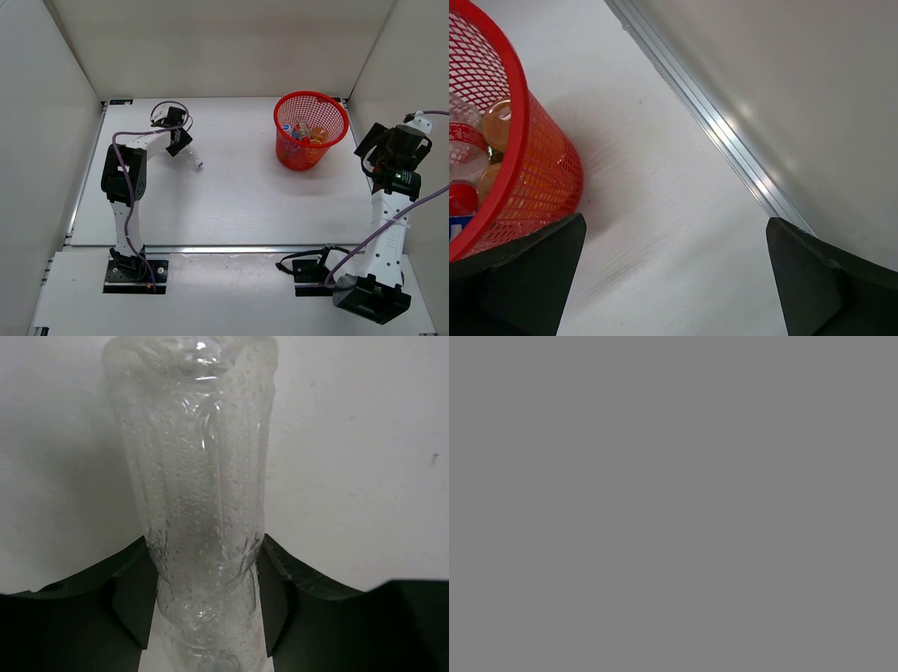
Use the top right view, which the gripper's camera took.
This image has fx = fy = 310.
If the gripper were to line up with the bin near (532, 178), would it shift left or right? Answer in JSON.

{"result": "left"}

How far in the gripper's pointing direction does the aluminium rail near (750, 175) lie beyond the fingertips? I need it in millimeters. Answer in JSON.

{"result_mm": 209}

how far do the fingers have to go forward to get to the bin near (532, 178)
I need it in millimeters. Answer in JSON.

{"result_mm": 101}

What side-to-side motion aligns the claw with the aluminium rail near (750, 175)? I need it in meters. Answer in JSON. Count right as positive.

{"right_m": 0.093}

